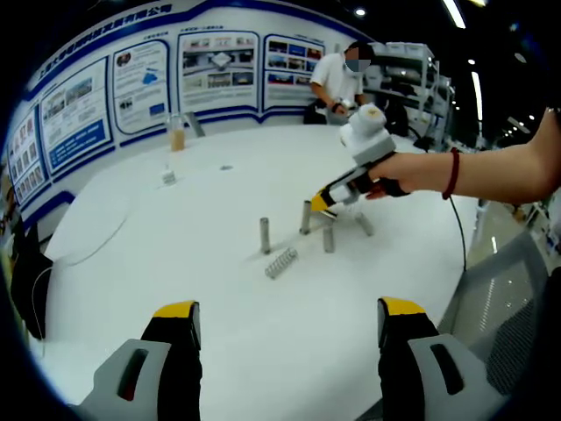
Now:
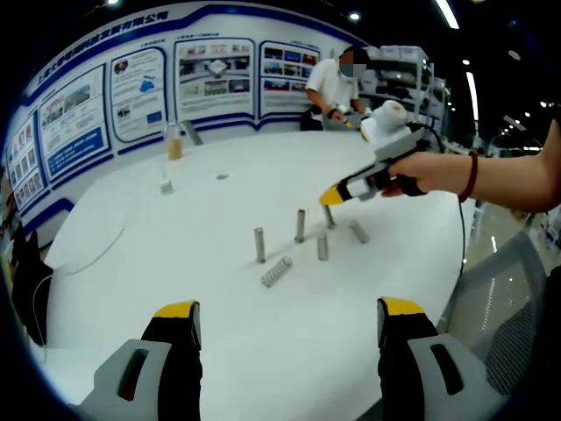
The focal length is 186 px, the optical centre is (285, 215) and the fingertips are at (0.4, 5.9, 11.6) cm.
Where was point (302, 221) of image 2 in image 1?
[308, 212]
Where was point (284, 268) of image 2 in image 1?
[289, 260]
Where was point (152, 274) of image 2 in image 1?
[152, 267]
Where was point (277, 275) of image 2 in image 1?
[282, 266]
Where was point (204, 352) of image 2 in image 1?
[203, 351]
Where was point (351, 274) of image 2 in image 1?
[357, 268]
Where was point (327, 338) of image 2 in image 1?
[331, 333]
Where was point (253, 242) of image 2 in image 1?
[258, 232]
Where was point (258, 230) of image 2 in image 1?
[263, 220]
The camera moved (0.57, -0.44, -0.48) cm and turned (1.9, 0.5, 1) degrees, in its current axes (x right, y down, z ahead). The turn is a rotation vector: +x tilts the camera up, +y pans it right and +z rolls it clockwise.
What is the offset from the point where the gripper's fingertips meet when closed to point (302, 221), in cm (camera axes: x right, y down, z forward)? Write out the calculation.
Same point in image 1: (308, 212)
Lens distortion: small
Without the rotation = (308, 212) rotated by (-1.9, -0.5, -1) degrees = (306, 218)
Shift in x = 306 - 302 = 4 px, too small to triangulate
Estimated depth ≈ 28.8 cm
Right of the camera = (x - centre x) × depth / focal length = (302 - 285) × 28.8 / 186 = 2.6 cm
Down from the camera = (y - centre y) × depth / focal length = (221 - 215) × 28.8 / 186 = 0.9 cm
Offset = (right, down, depth) - fingertips = (2.6, 0.9, 28.8) - (0.4, 5.9, 11.6) = (2.2, -5.0, 17.2) cm
Between the fingers? no
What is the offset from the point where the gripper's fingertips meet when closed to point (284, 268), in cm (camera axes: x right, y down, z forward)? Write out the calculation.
Same point in image 1: (289, 260)
Lens distortion: small
Without the rotation = (289, 260) rotated by (-1.9, -0.5, -1) degrees = (288, 267)
Shift in x = 288 - 284 = 4 px, too small to triangulate
Estimated depth ≈ 26.3 cm
Right of the camera ≈ -0.1 cm
Down from the camera ≈ 7.8 cm
Offset = (right, down, depth) - fingertips = (-0.1, 7.8, 26.3) - (0.4, 5.9, 11.6) = (-0.5, 1.9, 14.7) cm
Between the fingers? no
